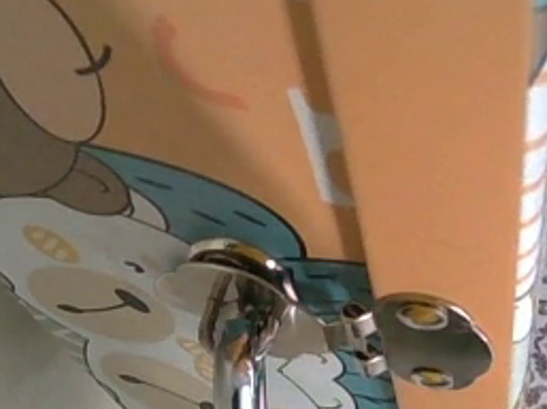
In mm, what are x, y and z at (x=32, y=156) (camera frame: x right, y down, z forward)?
(-21, -4, 73)

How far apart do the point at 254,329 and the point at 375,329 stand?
1.2cm

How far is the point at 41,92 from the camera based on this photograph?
0.063 metres

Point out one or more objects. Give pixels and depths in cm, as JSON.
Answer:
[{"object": "metal clasp", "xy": [424, 341], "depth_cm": 8.1}]

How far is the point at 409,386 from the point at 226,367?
2.4 cm

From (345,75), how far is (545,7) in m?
0.013

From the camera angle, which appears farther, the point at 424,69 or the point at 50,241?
the point at 50,241

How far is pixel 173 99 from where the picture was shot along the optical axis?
60 mm

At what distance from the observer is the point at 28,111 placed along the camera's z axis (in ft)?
0.217

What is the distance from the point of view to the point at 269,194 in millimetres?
68

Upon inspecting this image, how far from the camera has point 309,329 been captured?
0.286ft

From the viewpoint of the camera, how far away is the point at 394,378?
0.304 feet

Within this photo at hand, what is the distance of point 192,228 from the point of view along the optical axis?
7.7 centimetres

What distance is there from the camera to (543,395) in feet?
2.225

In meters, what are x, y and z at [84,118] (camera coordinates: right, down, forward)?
(-0.015, -0.007, 0.065)
